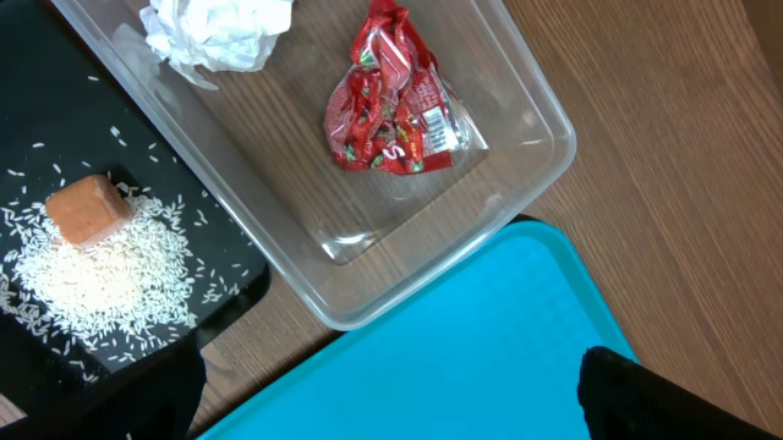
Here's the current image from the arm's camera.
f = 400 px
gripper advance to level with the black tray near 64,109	0.21m
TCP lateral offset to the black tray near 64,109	Left 0.23m
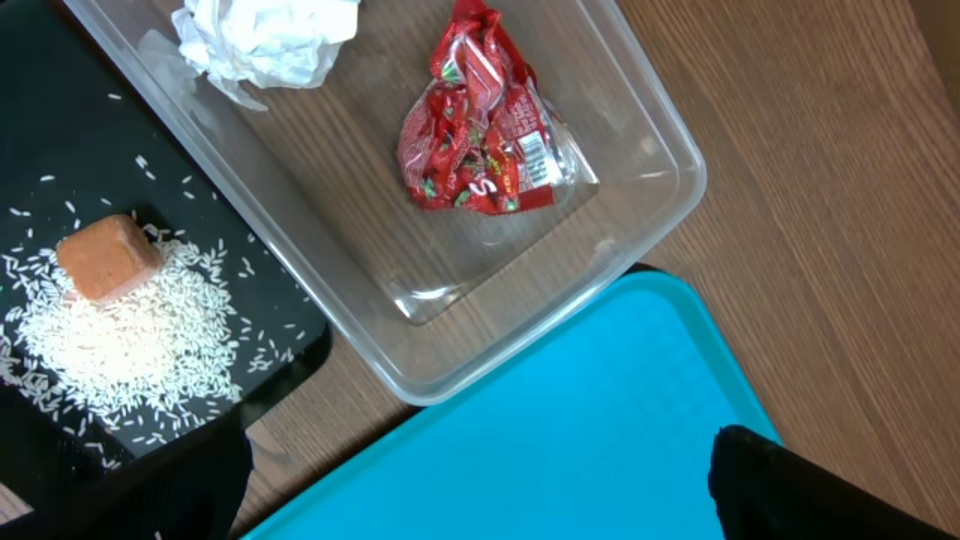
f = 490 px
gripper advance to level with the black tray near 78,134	0.21m
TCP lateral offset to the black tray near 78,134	Left 0.23m
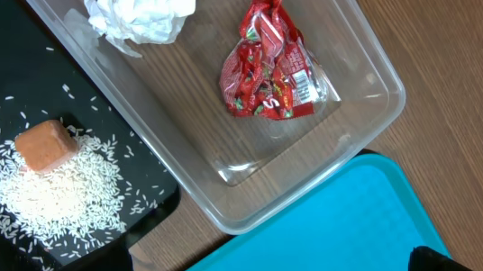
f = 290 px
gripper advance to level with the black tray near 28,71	0.21m
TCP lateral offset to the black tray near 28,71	Left 0.23m
